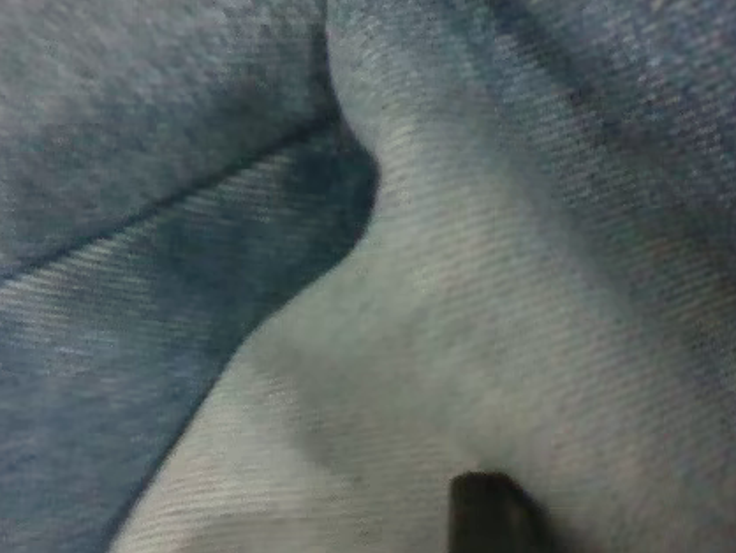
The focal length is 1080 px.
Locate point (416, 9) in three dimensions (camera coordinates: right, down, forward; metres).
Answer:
(0.005, -0.030, 0.123)

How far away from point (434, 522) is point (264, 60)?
5.9 cm

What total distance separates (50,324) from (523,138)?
62 mm

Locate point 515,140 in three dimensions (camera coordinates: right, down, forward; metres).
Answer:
(0.016, -0.015, 0.120)

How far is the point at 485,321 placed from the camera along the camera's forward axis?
119 mm

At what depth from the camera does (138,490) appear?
13.2 centimetres

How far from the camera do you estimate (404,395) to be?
0.125 m

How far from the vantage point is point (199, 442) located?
0.129 metres

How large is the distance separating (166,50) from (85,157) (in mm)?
17

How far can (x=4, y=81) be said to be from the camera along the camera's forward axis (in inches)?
5.24

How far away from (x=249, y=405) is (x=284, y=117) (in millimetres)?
37

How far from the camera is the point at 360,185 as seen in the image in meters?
0.139

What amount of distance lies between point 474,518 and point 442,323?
0.073 ft

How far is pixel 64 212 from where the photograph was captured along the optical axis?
0.440ft

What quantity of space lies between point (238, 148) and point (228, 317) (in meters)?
0.021

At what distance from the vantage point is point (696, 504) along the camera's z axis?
4.48 inches

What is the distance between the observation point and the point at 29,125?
133 millimetres

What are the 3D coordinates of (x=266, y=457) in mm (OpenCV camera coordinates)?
(-12, 21, 126)
